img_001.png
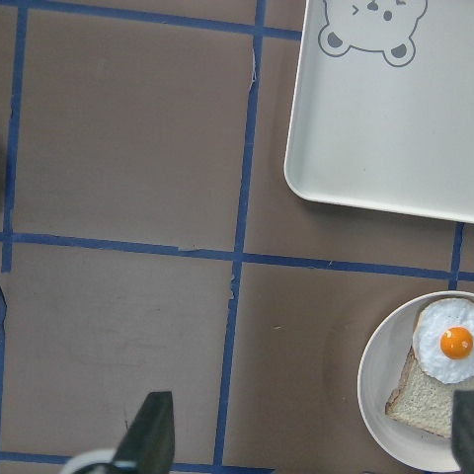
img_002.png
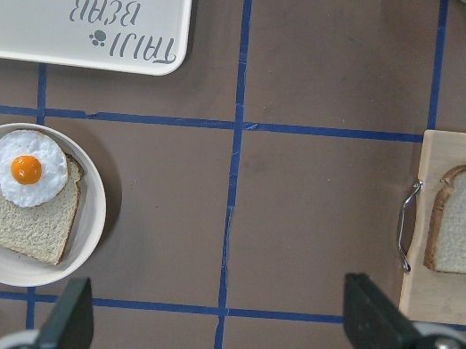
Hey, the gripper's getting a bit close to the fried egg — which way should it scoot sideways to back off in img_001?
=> left
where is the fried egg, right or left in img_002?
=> left
